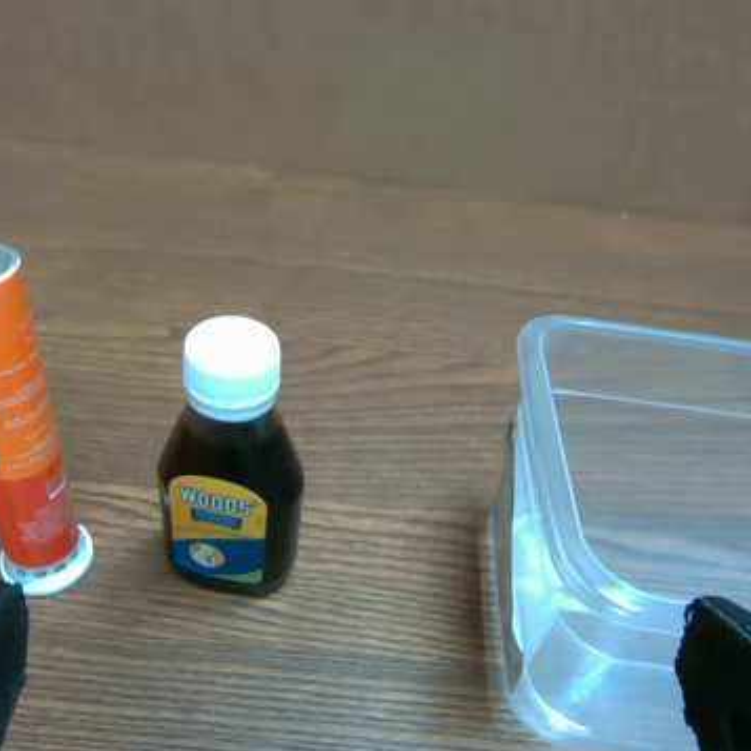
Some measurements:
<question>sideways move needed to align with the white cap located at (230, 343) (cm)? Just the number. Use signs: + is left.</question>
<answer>3.6</answer>
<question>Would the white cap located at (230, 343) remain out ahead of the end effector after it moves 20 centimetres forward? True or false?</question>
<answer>False.</answer>
